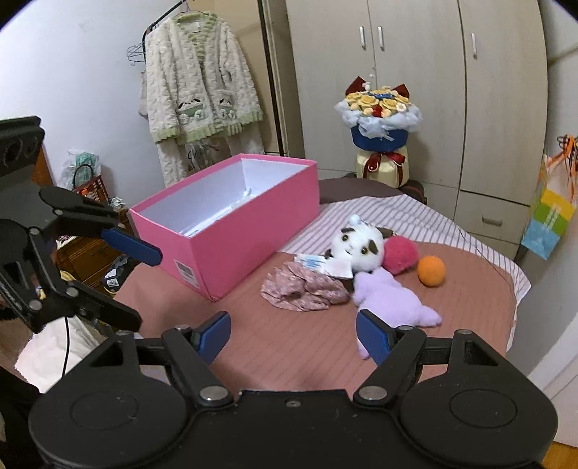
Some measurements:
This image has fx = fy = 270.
Between the spot at pixel (399, 368) and the spot at pixel (319, 149), the object deeper in the scene is the spot at pixel (319, 149).
From the viewpoint, the spot at pixel (451, 79) is farther than the spot at pixel (231, 193) by approximately 4 inches.
Measured from the camera, the spot at pixel (372, 34) is 28 inches away.
Checking the spot at pixel (126, 363) against the spot at pixel (487, 161), the farther from the camera turns out to be the spot at pixel (487, 161).
